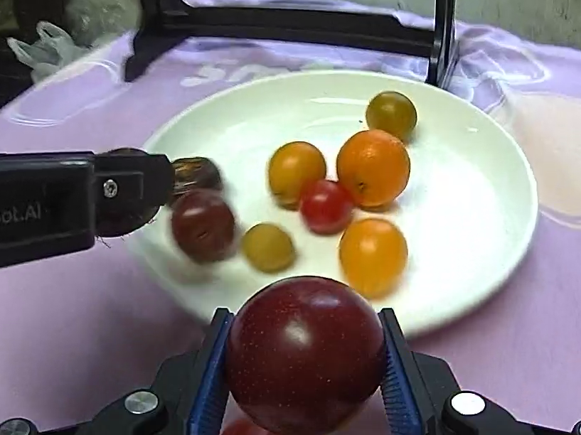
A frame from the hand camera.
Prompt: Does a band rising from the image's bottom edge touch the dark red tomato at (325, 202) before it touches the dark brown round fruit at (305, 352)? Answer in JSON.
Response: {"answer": "no"}

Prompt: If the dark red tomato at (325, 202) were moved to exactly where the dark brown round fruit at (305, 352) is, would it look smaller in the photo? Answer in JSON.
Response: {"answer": "no"}

